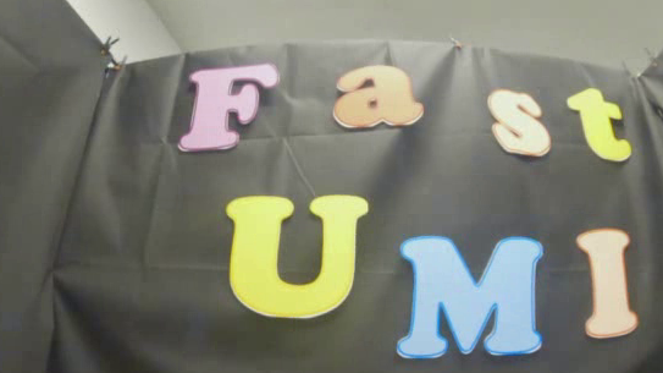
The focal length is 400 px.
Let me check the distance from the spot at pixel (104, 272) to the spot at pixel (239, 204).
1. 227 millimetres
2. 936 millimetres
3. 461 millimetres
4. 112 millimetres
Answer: 3
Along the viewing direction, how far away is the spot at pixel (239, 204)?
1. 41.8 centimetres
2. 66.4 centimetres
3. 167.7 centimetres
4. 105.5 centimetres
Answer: 4
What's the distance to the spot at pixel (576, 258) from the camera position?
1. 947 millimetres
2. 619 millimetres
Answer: 1
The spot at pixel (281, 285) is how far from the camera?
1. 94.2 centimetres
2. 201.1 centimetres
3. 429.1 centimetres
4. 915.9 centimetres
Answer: 1
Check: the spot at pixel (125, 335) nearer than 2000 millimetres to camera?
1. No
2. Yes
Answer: 2
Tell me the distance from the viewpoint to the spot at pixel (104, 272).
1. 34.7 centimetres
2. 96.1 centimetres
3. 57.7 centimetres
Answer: 2
